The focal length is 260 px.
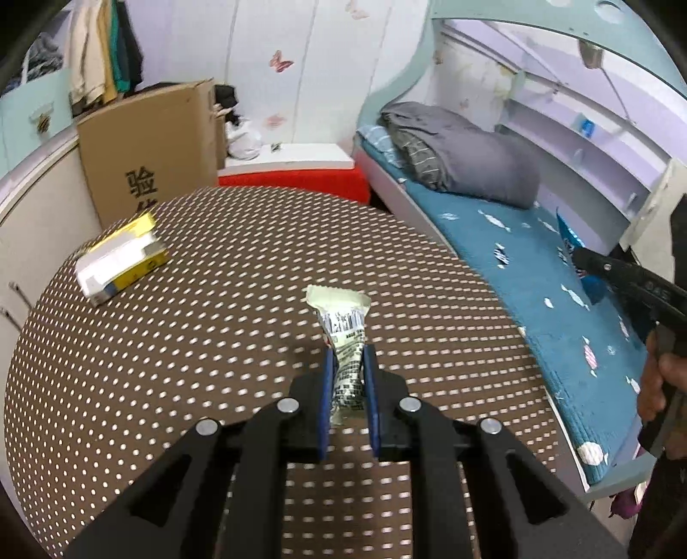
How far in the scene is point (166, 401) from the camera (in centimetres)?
13.9

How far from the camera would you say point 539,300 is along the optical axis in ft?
2.334

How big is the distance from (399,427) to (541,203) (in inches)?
80.48

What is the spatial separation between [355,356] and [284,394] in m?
0.082

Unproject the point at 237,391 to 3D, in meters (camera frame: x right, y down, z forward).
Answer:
(-0.073, 0.070, 0.159)

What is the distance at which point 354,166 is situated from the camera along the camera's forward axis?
1.302 m

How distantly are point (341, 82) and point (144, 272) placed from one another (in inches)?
58.13

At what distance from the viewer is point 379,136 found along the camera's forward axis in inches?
51.24

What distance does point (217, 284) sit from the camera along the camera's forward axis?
21.5 centimetres

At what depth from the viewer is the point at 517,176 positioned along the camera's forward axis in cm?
109.7

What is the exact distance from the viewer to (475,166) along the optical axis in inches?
40.31

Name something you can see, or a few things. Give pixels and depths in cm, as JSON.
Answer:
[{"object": "pale green wrapper", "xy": [343, 331], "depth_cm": 11.5}, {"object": "bed", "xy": [536, 275], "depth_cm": 81.2}, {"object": "polka-dot desk", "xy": [171, 366], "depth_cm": 15.9}, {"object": "yellow-and-white box", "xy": [122, 262], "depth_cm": 17.4}]

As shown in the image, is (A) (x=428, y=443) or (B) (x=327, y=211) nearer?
(A) (x=428, y=443)

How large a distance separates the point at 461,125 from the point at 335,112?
0.746 meters

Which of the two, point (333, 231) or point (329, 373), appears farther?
point (333, 231)

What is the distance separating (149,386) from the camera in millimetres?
142

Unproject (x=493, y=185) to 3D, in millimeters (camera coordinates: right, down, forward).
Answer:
(733, -507, 1096)

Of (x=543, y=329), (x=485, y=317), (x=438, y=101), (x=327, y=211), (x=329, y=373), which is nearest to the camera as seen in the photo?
(x=329, y=373)
